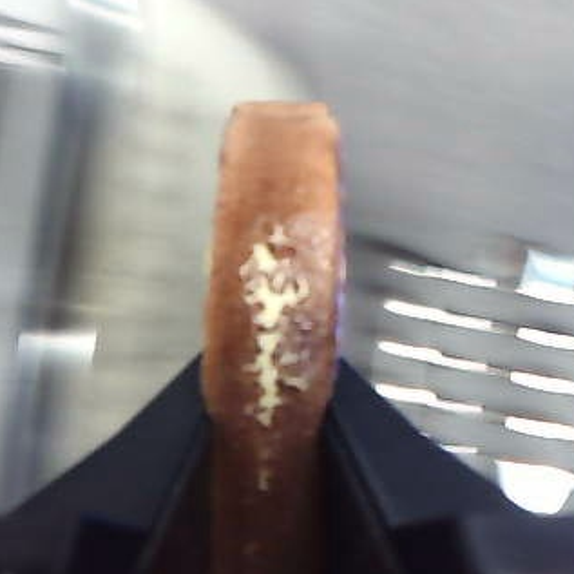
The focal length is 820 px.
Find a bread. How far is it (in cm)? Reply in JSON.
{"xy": [276, 272], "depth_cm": 9.8}
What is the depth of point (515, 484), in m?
0.35
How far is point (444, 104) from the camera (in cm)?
37.6
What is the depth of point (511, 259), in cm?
36.0
